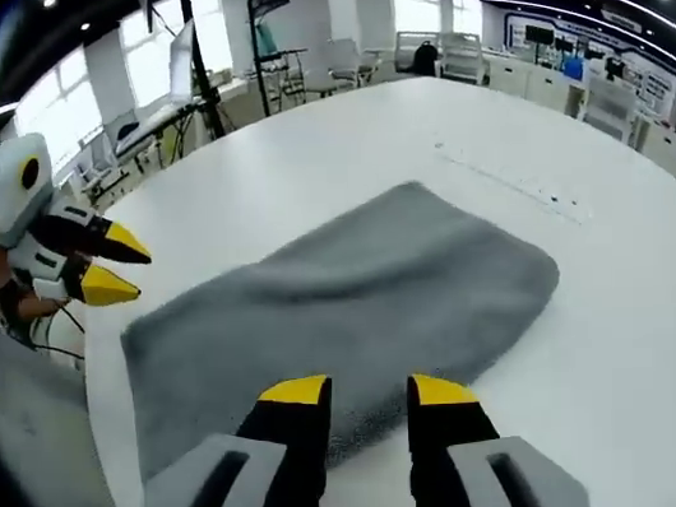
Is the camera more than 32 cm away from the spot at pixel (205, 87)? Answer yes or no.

yes

